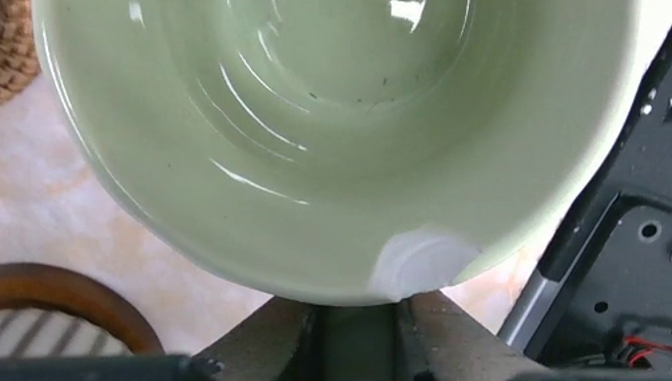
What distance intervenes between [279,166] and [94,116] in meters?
0.044

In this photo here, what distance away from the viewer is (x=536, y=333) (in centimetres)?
26.2

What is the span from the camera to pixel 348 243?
0.106 meters

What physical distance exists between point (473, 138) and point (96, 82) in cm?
7.3

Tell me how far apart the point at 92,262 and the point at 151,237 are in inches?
1.15

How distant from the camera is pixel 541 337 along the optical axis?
0.261 meters

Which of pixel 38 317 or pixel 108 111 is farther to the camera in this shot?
pixel 38 317

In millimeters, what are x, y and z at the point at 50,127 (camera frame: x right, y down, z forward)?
(-109, -24, 224)

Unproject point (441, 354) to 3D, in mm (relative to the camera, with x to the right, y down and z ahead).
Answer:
(15, 23, 80)

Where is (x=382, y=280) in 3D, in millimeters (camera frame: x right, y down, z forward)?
(8, 15, 99)

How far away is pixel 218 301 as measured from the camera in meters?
0.257

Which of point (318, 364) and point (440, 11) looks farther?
point (440, 11)

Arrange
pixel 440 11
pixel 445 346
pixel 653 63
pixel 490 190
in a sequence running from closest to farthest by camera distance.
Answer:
pixel 445 346
pixel 490 190
pixel 440 11
pixel 653 63

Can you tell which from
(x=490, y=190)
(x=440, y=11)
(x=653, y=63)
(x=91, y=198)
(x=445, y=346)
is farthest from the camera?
(x=91, y=198)

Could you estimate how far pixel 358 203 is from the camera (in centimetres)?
11.6

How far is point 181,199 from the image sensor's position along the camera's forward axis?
0.101m

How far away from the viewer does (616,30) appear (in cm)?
8.7

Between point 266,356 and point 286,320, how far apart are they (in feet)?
0.053

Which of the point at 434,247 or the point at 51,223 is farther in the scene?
the point at 51,223

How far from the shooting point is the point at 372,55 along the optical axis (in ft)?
0.525

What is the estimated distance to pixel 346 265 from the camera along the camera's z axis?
0.333 feet

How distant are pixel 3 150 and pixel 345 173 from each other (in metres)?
0.165

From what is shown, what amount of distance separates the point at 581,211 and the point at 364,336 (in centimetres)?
16.2
